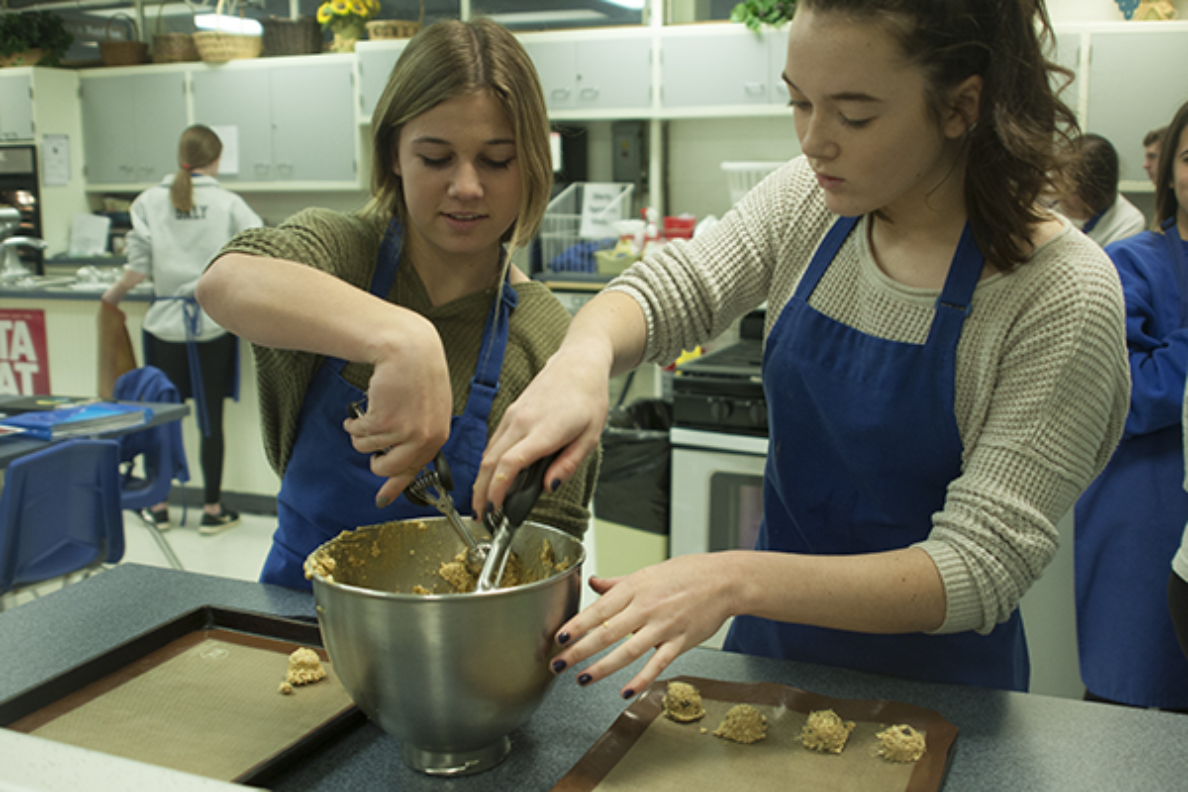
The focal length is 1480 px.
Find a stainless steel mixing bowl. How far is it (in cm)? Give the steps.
Pixel: (444, 638)
Endpoints: (313, 579), (547, 686)
Apparent size = √((547 - 313)² + (686 - 579)²) = 257 px
Physical size ≈ 22.1 cm
Distance from the camera = focal length × physical size / apparent size = 1480 × 22.1 / 257 = 127.3 cm
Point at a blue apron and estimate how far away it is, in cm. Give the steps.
Pixel: (870, 472)
Endpoints: (842, 218), (886, 670)
Apparent size = √((886 - 842)² + (670 - 218)²) = 454 px
Physical size ≈ 50.6 cm
Distance from the camera = focal length × physical size / apparent size = 1480 × 50.6 / 454 = 165.0 cm
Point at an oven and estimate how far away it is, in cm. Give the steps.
Pixel: (719, 446)
Endpoints: (707, 551), (749, 315)
Apparent size = √((749 - 707)² + (551 - 315)²) = 240 px
Physical size ≈ 55.8 cm
Distance from the camera = focal length × physical size / apparent size = 1480 × 55.8 / 240 = 344.1 cm
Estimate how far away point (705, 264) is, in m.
1.696
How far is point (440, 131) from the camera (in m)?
1.669
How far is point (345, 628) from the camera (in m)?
1.277
